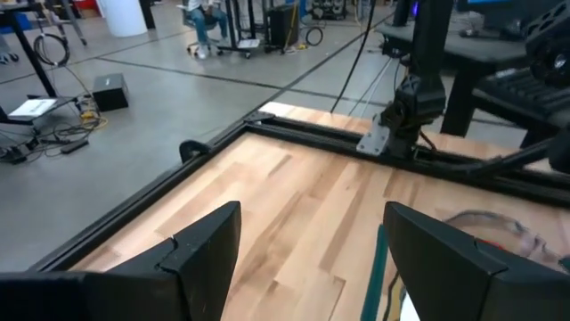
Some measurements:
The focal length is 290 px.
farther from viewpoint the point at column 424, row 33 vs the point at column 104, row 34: The point at column 104, row 34.
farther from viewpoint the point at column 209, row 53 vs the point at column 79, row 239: The point at column 209, row 53.
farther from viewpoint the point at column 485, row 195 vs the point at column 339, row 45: The point at column 339, row 45.
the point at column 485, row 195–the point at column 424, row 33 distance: 1.0 ft.
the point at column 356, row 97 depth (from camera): 10.2 ft.
